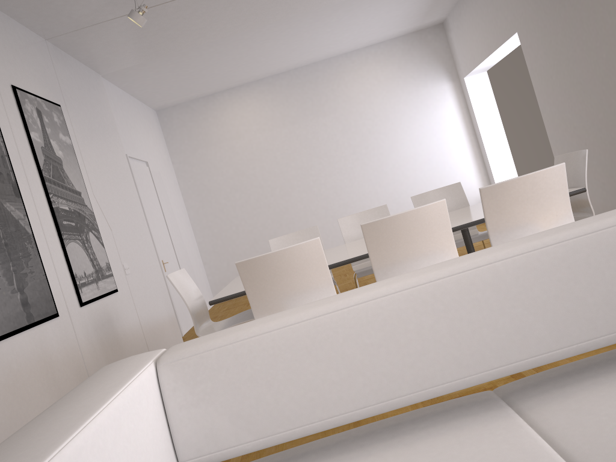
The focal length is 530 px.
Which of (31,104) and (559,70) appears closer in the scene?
(31,104)

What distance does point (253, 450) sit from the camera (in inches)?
46.6

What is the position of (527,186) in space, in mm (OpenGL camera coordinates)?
(1161, 178, -2816)

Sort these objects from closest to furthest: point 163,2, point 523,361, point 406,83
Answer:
1. point 523,361
2. point 163,2
3. point 406,83

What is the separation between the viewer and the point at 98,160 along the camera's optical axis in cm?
540

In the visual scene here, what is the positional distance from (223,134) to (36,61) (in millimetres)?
4690

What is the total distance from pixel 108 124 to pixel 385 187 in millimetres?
4850

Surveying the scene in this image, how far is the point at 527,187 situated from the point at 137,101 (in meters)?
6.82

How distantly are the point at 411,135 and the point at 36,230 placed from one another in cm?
677

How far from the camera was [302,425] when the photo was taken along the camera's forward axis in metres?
1.17

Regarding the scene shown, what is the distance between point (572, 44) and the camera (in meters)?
5.54

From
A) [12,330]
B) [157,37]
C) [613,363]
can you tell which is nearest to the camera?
[613,363]

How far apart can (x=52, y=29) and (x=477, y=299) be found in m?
4.92

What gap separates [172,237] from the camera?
789 centimetres

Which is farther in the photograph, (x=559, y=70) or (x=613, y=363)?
(x=559, y=70)

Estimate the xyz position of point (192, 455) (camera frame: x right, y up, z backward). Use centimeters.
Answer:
(-26, -52, -118)

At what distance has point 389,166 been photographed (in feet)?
30.3

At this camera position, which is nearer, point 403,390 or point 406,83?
point 403,390

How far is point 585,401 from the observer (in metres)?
1.11

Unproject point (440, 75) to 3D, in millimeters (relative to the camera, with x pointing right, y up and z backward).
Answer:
(2290, 2492, -9210)

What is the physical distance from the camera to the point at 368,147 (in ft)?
30.3

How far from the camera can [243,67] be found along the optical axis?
825 centimetres

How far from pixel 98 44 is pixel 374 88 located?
198 inches
